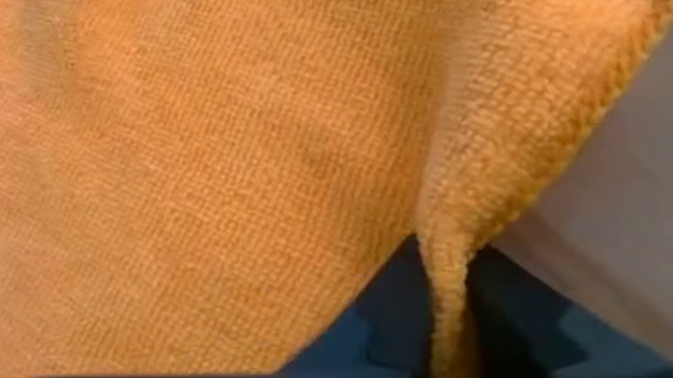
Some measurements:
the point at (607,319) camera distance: 0.094 m.
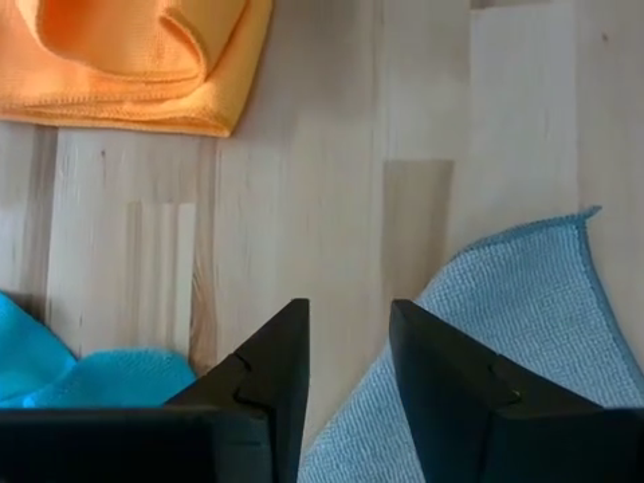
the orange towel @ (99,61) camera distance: 0.220 m.
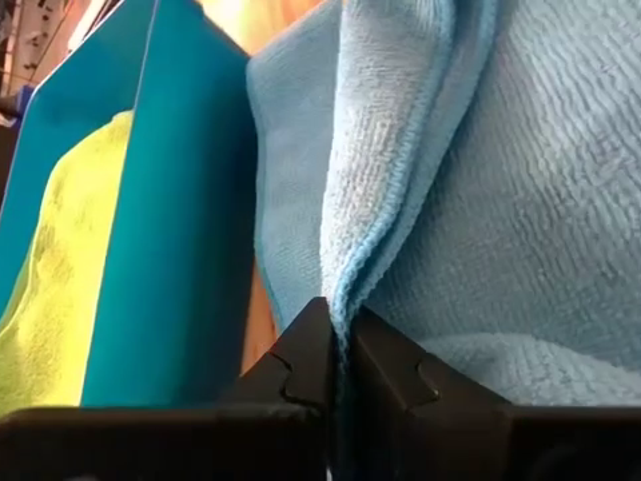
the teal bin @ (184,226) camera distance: 0.165 m.
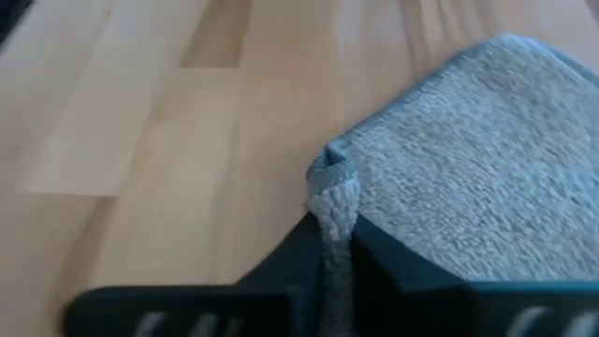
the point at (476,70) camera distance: 0.128 m.
